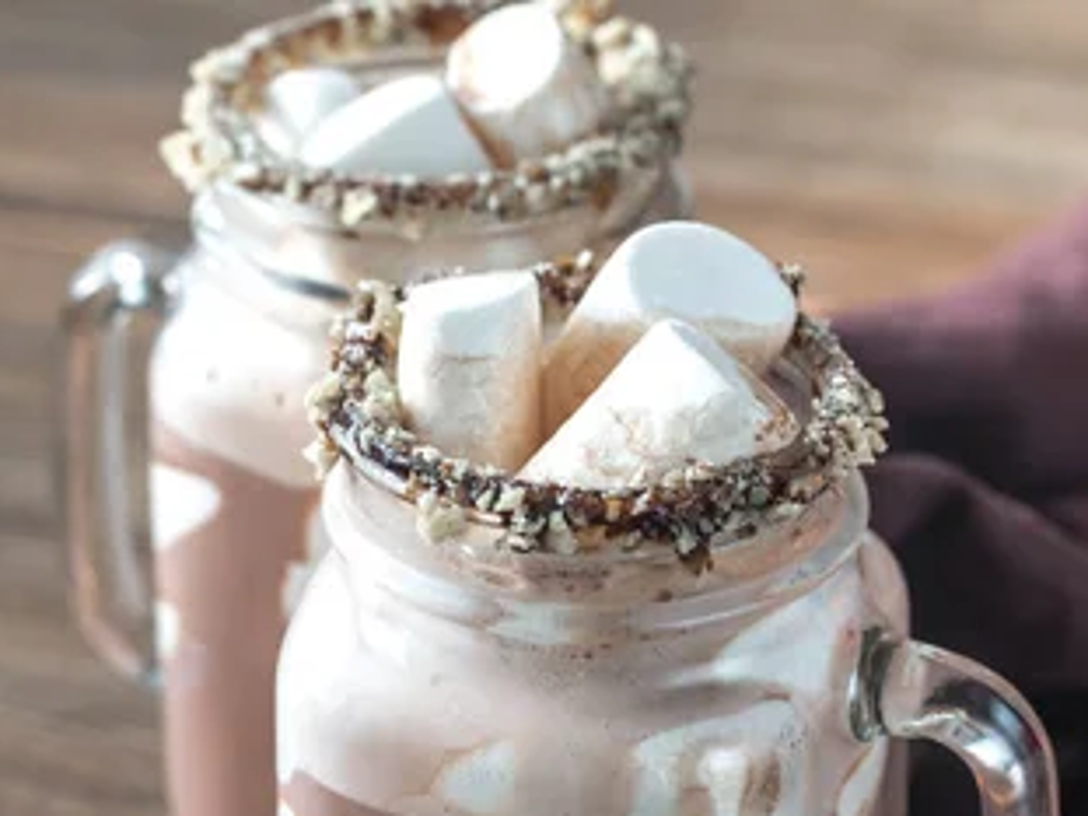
What's the length of the vector from the jar rim near x=655, y=569 to the marshmallow near x=662, y=415? (Unit: cm) Number only.

2.0

Tell me if the marshmallow near x=662, y=415 is nearer to the camera than 83 cm. Return a boolean.

true

I want to know how far the chocolate sprinkle rim near x=589, y=513 is from the camera. (Unit: cm) Number only.

58.0

If I'm looking through this camera, how far away is pixel x=725, y=639? (Unit: cm) Number only.

60.6

The jar rim near x=655, y=569 and pixel x=173, y=408: which is further from the camera?

pixel x=173, y=408

